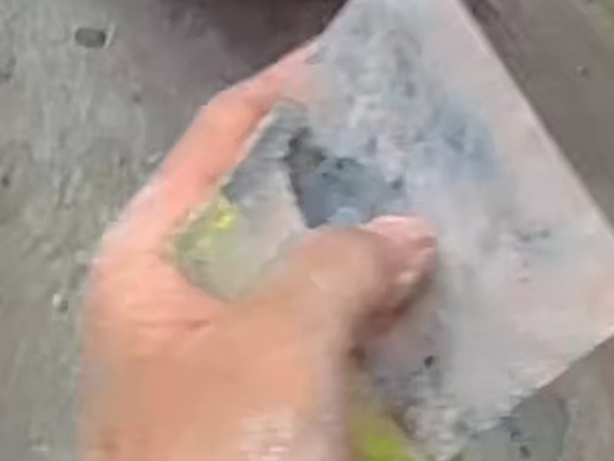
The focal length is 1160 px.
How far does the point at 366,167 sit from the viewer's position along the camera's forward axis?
26.8cm

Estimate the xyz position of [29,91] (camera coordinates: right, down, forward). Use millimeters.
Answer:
(-134, -67, 558)

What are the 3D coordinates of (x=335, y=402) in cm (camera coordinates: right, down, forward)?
(0.5, 3.2, 21.7)

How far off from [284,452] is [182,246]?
52 millimetres

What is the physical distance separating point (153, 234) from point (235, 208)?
0.063ft

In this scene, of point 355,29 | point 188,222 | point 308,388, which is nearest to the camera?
point 308,388

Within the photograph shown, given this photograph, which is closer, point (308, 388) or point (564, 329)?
point (308, 388)

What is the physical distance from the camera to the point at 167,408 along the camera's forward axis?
22.4cm

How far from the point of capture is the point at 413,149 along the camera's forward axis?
275 mm

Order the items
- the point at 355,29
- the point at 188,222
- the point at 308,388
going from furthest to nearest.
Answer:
the point at 355,29 → the point at 188,222 → the point at 308,388

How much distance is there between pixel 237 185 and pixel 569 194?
0.312 ft

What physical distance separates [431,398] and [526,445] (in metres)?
0.288

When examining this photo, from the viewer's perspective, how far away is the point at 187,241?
0.799 feet

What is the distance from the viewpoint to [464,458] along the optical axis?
1.817 feet

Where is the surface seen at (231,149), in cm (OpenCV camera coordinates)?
(-1.7, -1.8, 25.2)

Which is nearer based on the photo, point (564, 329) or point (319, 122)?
point (319, 122)

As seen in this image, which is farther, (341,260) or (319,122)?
(319,122)

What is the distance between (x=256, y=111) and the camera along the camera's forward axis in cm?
25.7

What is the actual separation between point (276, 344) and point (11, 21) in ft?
1.248

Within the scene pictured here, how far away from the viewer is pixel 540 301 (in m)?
0.291

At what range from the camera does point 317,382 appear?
0.707 feet

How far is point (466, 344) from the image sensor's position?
11.01 inches
